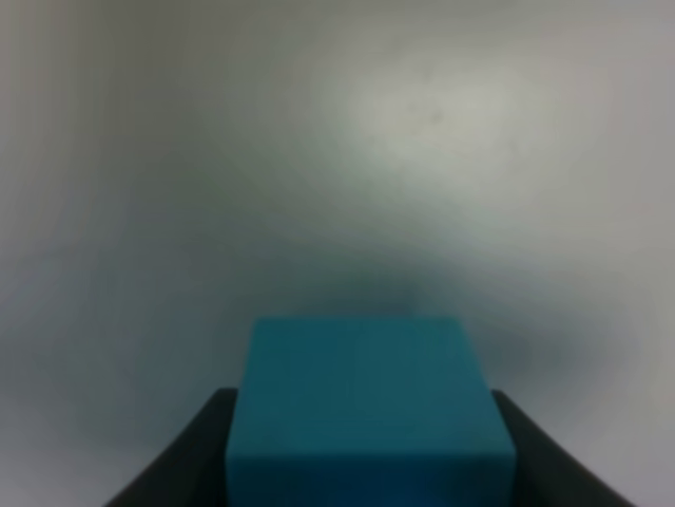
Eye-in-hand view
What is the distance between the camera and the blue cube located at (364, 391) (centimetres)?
It's about 10.3 centimetres away.

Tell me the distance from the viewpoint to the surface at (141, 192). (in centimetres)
Looks like 14.0 centimetres.

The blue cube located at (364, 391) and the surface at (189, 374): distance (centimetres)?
Roughly 6.7 centimetres.

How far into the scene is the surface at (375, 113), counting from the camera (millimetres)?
I'd say 137 millimetres.

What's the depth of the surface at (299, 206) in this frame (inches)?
That's 5.6 inches.

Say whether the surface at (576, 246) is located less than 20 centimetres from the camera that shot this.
Yes.

